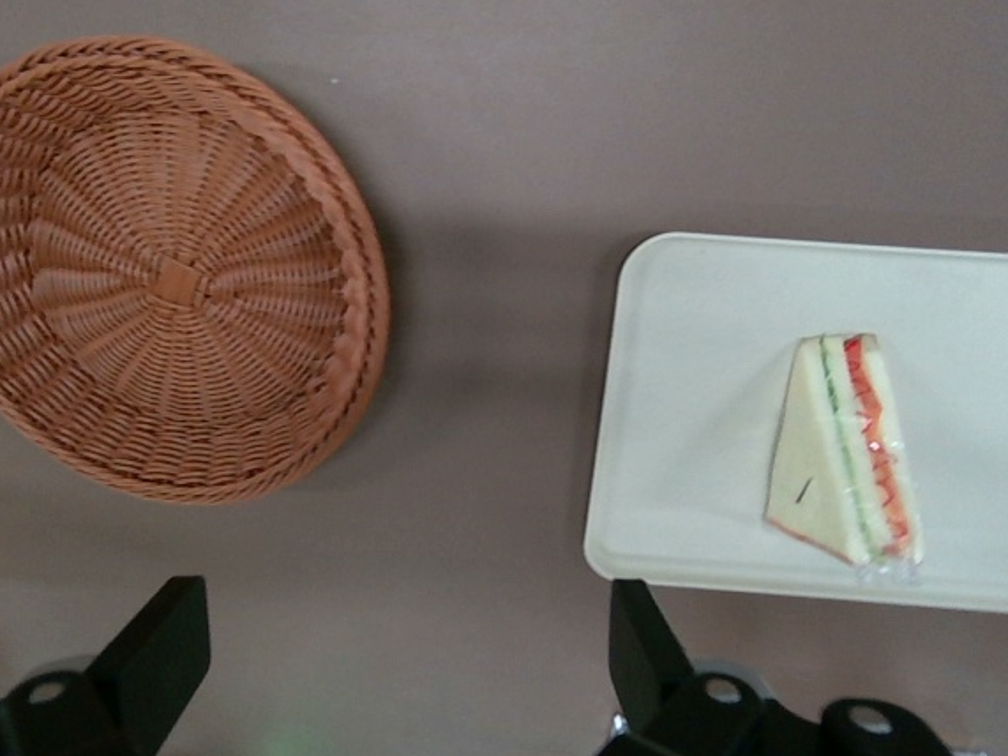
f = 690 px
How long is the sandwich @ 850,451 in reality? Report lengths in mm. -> 143 mm
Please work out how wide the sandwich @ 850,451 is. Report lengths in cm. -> 9.0 cm
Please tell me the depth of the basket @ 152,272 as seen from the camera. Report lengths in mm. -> 456 mm
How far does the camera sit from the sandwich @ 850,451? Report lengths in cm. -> 41.3 cm
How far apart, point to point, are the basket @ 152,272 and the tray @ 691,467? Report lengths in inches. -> 15.6 in
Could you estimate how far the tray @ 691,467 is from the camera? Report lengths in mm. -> 492 mm
